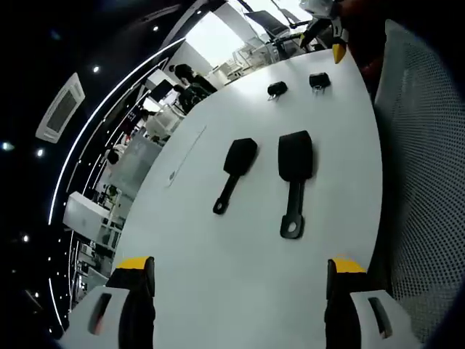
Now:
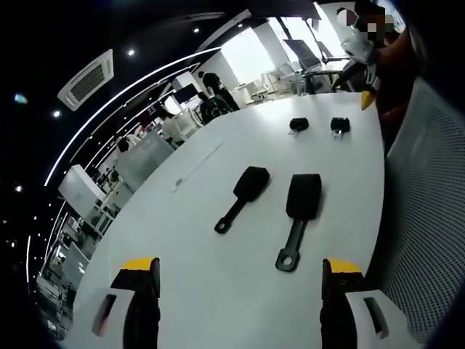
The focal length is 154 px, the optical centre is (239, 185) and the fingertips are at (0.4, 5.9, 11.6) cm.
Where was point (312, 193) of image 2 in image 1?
[303, 152]
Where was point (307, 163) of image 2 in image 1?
[292, 124]
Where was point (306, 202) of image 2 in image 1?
[299, 162]
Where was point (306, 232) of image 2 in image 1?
[306, 192]
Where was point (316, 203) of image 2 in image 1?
[310, 161]
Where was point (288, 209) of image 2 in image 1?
[281, 172]
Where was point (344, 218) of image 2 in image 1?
[342, 171]
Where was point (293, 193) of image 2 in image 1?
[284, 155]
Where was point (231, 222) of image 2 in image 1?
[228, 201]
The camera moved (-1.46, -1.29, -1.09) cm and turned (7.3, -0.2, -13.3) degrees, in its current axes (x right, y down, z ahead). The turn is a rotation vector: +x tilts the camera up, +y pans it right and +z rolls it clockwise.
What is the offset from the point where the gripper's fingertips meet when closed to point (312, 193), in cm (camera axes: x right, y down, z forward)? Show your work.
In image 1: (303, 152)
Lens distortion: small
With the camera's turn undone = (303, 152) rotated by (-7.3, 0.2, 13.3) degrees = (306, 187)
Disparity in x = 306 - 312 = -6 px, too small to triangulate
Estimated depth ~ 21.1 cm
Right of the camera ~ 10.8 cm
Down from the camera ~ 1.2 cm
From the fingertips = (right, down, depth) - fingertips = (10.8, 1.2, 21.1) - (0.4, 5.9, 11.6) = (10.4, -4.7, 9.5) cm
Is that point where the fingertips would close? no
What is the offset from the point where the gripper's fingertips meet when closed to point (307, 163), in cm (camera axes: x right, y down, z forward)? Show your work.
In image 1: (292, 124)
Lens distortion: small
With the camera's turn undone = (292, 124) rotated by (-7.3, 0.2, 13.3) degrees = (301, 159)
Disparity in x = 301 - 307 = -6 px, too small to triangulate
Estimated depth ~ 29.7 cm
Right of the camera ~ 14.2 cm
Down from the camera ~ -4.5 cm
From the fingertips = (right, down, depth) - fingertips = (14.2, -4.5, 29.7) - (0.4, 5.9, 11.6) = (13.8, -10.4, 18.1) cm
Is that point where the fingertips would close? no
